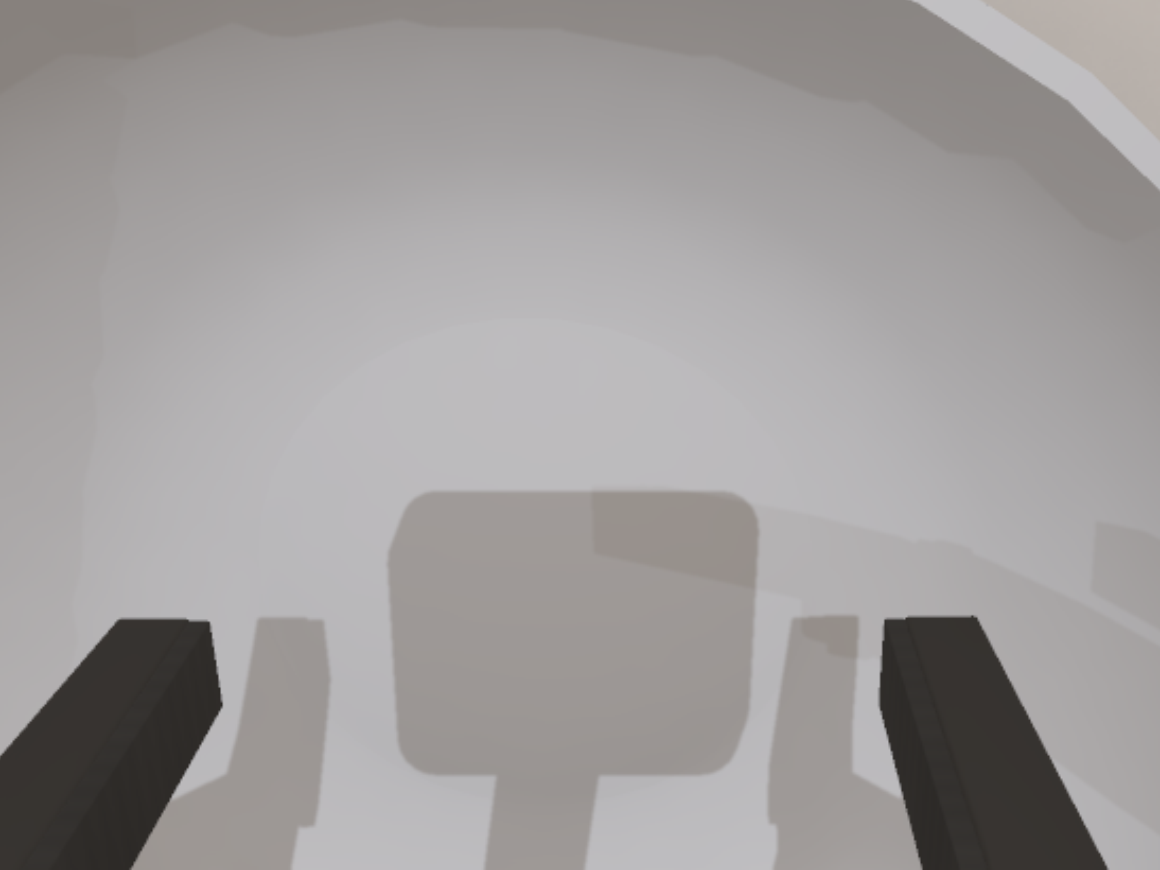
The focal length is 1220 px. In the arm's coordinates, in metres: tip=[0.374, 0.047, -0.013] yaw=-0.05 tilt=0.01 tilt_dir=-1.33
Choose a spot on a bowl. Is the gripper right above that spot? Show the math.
Bowl: pixel (633, 385)
Spot straight below the gripper: (582, 452)
Error right in the picture ≈ 0.007 m
Error up in the picture ≈ 0.010 m
Picture right, in the arm's axes = (cos(yaw), sin(yaw)) = (cos(-0.05), sin(-0.05)) = (0.999, -0.050)
Picture up, in the arm's axes = (-sin(yaw), cos(yaw)) = (0.050, 0.999)
Move = error right × picture right + error up × picture up = 0.007 × (0.999, -0.050) + 0.010 × (0.050, 0.999) = (0.007, 0.010) m
Target = tip + move = (0.374, 0.047) + (0.007, 0.010) = (0.381, 0.057) m
Length of the move = √(0.007² + 0.010²) = 0.012 m
Lined up (within 0.02 m)? 0.012 < 0.02, so yes
